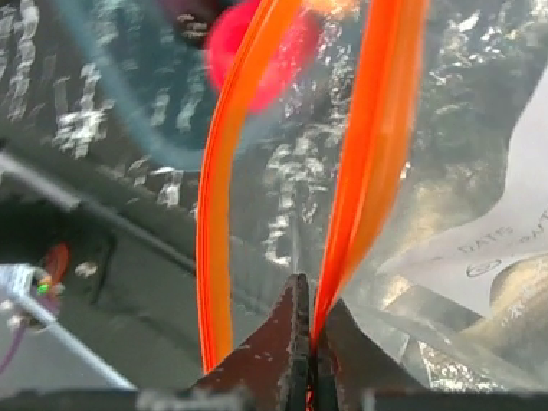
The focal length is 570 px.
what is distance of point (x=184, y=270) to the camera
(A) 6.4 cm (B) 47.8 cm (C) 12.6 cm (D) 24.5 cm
B
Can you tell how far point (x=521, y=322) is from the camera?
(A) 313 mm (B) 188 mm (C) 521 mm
A
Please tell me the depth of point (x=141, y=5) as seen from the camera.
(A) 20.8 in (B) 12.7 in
A
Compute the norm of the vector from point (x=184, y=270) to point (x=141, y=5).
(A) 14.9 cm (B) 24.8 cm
B
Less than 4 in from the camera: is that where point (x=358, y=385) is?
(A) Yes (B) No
A
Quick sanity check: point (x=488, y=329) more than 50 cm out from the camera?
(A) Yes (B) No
B
